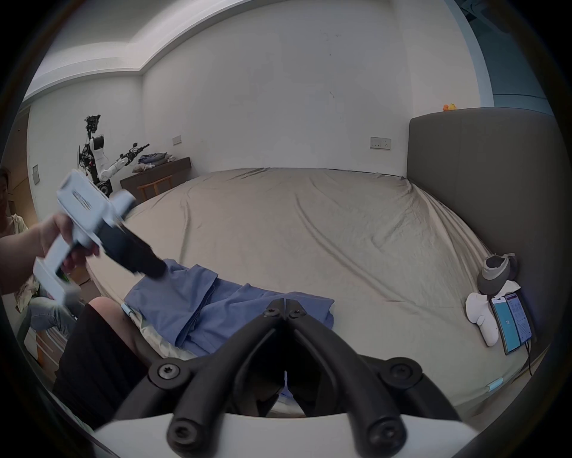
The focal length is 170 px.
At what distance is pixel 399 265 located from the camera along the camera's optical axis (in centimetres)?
33.5

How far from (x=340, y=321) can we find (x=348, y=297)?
55 millimetres

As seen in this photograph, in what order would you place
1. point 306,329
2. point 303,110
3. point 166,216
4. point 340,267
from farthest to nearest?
point 303,110
point 166,216
point 340,267
point 306,329

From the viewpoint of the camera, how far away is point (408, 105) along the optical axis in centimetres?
86.4

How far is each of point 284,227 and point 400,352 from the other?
0.441m

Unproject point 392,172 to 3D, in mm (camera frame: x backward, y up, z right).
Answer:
(-1191, 475, 892)

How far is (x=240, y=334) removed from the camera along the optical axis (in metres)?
0.066

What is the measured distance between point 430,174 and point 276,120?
124.4cm

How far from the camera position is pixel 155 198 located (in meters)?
1.068

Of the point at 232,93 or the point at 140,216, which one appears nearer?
the point at 140,216

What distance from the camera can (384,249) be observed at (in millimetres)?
394

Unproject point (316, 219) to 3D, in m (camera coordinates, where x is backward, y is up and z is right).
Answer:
(-0.566, 0.034, 0.104)

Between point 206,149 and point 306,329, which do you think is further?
point 206,149

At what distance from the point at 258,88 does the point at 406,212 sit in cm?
149.4

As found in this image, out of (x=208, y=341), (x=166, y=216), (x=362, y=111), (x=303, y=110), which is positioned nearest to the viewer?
(x=208, y=341)

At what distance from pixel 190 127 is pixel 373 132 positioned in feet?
6.054

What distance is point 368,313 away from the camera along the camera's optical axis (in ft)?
0.821

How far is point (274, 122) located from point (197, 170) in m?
1.082

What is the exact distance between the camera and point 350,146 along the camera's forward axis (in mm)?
1207

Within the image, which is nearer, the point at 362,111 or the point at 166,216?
the point at 166,216

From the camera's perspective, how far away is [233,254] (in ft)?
1.406

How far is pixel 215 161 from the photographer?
162.7 cm

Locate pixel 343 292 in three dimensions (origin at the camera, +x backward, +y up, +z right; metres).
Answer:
(-0.300, -0.121, 0.112)
